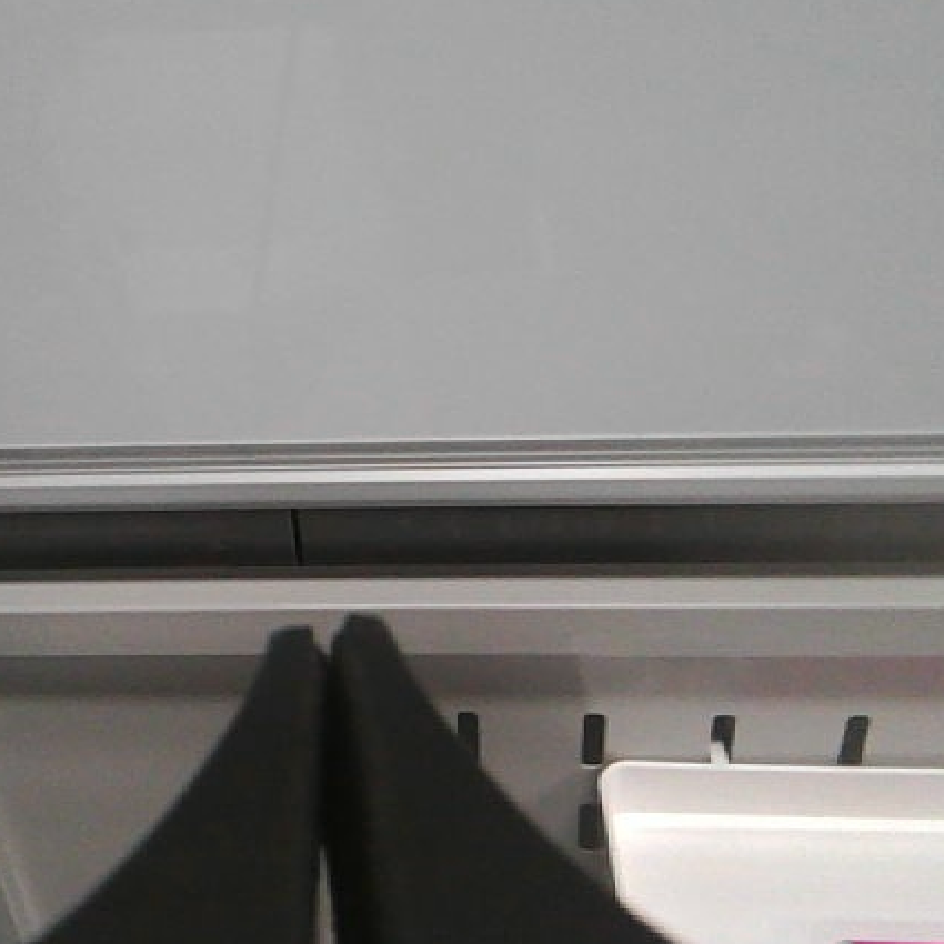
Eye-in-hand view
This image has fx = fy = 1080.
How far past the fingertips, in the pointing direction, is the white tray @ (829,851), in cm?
18.0 cm
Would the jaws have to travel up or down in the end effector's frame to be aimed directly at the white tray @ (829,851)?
down
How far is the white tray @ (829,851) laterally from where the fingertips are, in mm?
161 mm right
